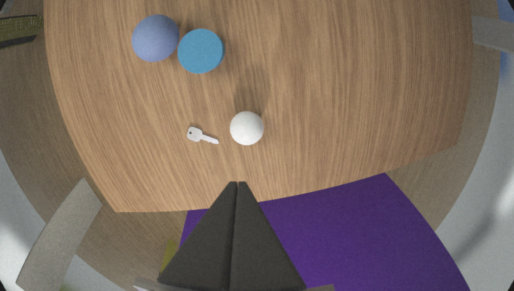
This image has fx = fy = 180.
From the fingertips, the nearer of the ball at x=246, y=128 and the cylinder is the ball.
To line the gripper up with the ball at x=155, y=37, it needs to move 8.5cm left.
In the gripper's frame, the ball at x=155, y=37 sits relative to its pointing line, up or down, at 11.5cm up.
